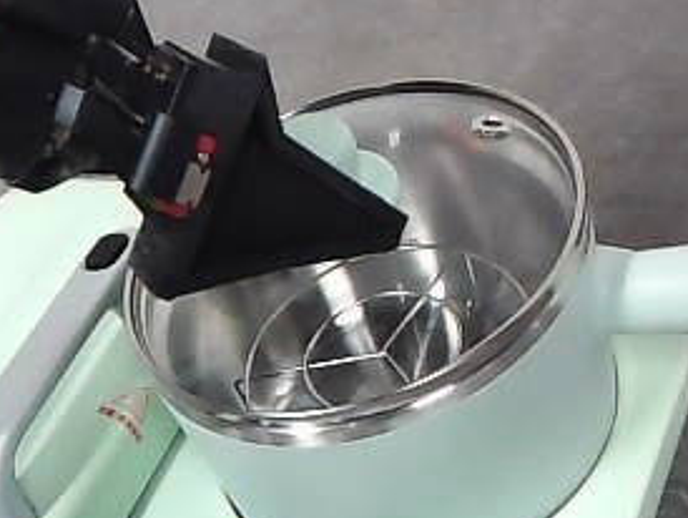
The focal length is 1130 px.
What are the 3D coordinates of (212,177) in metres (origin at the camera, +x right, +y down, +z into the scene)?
(-0.038, -0.024, 0.327)

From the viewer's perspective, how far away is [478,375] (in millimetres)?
332

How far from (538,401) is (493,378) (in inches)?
1.00

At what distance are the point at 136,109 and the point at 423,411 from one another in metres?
0.118

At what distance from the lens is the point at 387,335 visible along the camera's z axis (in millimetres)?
414

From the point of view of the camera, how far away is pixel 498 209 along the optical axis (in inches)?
15.45

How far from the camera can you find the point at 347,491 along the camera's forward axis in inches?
13.86

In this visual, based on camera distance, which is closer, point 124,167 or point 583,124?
point 124,167

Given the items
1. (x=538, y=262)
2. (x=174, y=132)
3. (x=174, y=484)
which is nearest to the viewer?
(x=174, y=132)

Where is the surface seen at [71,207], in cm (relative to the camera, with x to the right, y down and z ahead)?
(-13.4, -2.6, 55.2)

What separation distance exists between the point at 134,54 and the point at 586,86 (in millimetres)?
376

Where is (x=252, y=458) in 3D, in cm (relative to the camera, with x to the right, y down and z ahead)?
(-2.9, 6.3, 35.5)

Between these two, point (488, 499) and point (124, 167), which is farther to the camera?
point (488, 499)

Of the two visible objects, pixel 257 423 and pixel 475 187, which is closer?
pixel 257 423

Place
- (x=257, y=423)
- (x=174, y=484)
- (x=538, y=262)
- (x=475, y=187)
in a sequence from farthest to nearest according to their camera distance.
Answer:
(x=174, y=484) → (x=475, y=187) → (x=538, y=262) → (x=257, y=423)

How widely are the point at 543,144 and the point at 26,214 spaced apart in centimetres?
28.6

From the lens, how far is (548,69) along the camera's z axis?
66.2 centimetres

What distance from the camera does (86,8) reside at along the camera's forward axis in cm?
30.5

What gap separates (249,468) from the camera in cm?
36.2

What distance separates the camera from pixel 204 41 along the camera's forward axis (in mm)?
813

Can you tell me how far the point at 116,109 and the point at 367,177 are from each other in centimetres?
9.1

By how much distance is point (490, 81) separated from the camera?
67.0 centimetres

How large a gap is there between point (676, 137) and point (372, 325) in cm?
24.1
